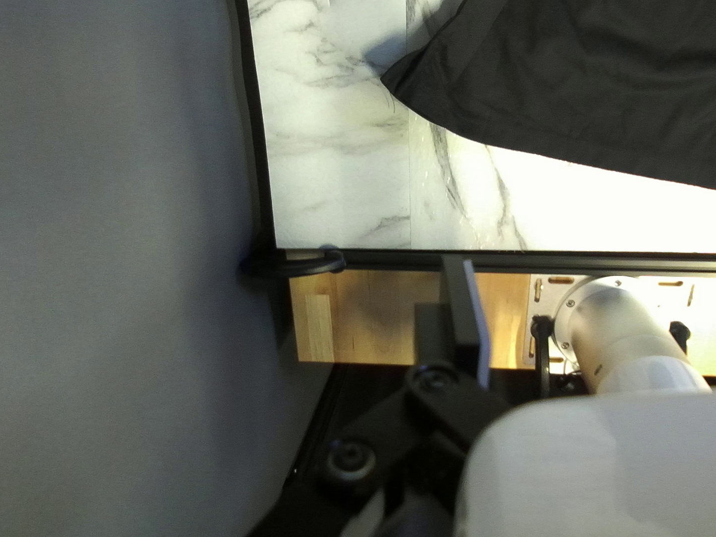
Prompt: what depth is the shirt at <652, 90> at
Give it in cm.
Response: The depth is 50.9 centimeters.

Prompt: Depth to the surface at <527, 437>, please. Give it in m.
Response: Looks like 0.075 meters.

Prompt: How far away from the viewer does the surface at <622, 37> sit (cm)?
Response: I'd say 49.7 centimeters.

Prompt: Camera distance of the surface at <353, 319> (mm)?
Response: Somewhere near 676 millimeters.

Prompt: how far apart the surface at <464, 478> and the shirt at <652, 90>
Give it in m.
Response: About 0.546 meters, straight-line.

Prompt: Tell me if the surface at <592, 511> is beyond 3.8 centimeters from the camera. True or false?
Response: true

